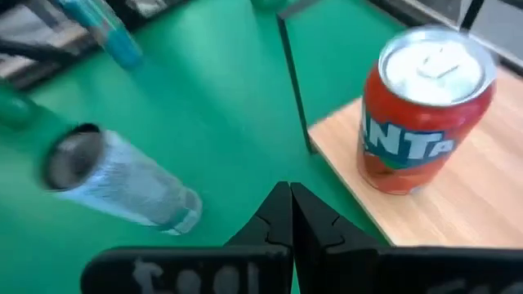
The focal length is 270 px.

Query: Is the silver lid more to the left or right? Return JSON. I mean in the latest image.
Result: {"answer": "right"}
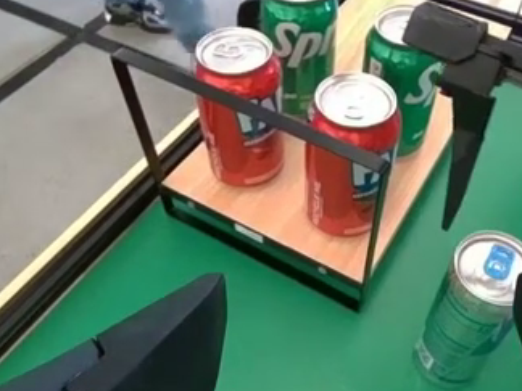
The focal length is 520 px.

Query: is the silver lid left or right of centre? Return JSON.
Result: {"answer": "right"}
